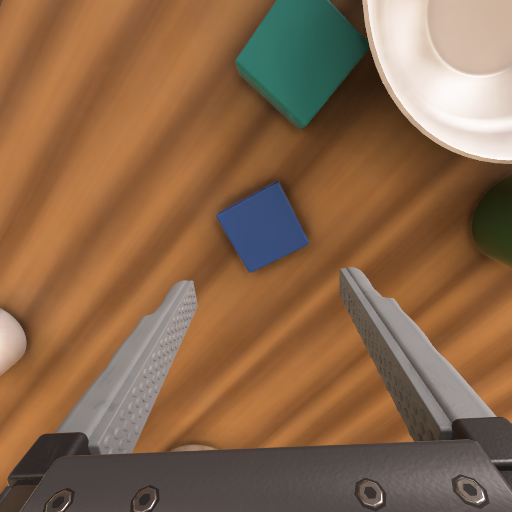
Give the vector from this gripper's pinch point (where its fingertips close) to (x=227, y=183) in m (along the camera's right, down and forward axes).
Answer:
(-0.028, -0.075, 0.064)

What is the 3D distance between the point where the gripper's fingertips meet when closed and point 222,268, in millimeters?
94

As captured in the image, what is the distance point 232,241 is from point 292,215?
0.050 meters

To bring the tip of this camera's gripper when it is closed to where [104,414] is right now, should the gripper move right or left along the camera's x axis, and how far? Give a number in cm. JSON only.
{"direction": "left", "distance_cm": 4.8}

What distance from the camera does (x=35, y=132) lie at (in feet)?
0.733

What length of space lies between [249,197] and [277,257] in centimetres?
5.1

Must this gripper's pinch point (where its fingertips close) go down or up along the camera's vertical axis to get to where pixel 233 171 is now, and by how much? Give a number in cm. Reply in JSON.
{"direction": "up", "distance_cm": 8.3}

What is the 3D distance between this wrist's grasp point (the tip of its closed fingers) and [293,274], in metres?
0.091

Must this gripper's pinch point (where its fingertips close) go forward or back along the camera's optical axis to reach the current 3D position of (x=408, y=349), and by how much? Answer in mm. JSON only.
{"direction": "back", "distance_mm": 74}

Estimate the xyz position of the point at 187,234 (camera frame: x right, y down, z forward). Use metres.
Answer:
(-0.057, -0.018, 0.246)

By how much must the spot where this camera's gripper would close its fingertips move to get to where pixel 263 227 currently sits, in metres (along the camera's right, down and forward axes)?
(0.000, -0.040, 0.058)

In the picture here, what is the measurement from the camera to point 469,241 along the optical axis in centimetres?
24.0

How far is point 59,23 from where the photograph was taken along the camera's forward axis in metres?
0.200

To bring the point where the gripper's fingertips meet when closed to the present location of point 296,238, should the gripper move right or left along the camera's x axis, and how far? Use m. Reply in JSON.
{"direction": "right", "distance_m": 0.025}

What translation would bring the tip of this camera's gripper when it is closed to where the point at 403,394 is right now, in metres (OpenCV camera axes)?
(0.038, 0.023, -0.080)

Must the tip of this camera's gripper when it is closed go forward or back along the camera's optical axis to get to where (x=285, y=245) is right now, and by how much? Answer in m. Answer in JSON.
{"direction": "forward", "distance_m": 0.062}

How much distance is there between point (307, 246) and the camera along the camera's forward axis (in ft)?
0.806

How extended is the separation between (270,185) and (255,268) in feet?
0.216

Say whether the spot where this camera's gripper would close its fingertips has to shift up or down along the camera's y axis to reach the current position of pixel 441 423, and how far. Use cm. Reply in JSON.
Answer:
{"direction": "down", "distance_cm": 2.1}

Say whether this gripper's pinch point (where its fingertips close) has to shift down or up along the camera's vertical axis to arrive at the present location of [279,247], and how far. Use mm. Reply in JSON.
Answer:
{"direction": "up", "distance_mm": 25}
